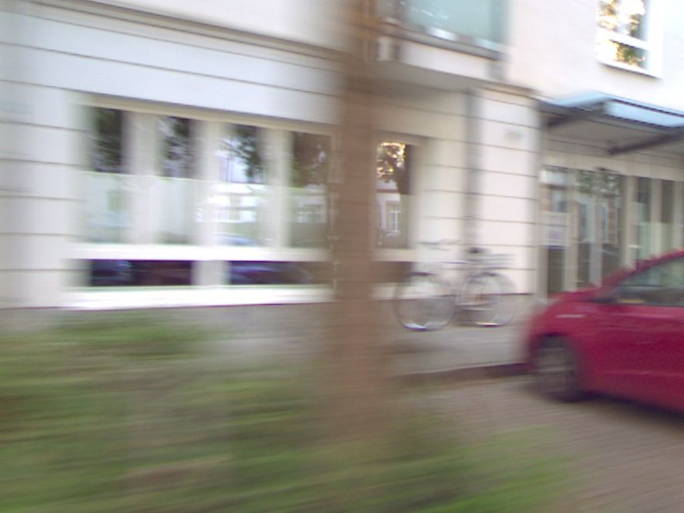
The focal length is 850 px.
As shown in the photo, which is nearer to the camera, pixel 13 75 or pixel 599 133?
pixel 13 75

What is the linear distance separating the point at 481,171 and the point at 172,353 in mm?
7220

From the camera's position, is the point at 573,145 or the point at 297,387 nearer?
the point at 297,387

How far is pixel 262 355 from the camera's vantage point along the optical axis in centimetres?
823

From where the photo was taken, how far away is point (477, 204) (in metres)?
11.1

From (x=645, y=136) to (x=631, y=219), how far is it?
62.7 inches

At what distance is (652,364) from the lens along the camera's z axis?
21.7 feet

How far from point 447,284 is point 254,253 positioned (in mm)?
2696

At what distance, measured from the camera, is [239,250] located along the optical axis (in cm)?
951

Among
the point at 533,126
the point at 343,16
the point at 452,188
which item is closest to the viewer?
the point at 343,16

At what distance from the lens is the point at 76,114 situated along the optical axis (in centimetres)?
835

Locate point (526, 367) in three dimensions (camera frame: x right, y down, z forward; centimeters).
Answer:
(171, 98, 771)

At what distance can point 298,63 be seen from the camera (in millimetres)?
9679

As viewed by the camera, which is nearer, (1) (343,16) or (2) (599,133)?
(1) (343,16)

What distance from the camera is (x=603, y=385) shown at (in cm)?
702

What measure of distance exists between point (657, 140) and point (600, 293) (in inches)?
314

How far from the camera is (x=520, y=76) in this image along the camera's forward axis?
459 inches

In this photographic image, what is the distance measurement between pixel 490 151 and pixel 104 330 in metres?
7.04

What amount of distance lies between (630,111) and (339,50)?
11138 mm

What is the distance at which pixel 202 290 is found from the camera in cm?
1567

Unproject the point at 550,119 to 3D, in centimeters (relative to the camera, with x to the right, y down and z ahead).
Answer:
(311, -196, 1245)

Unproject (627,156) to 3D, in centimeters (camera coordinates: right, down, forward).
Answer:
(526, -177, 1523)

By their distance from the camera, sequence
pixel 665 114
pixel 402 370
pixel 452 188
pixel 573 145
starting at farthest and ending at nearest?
pixel 573 145
pixel 665 114
pixel 452 188
pixel 402 370
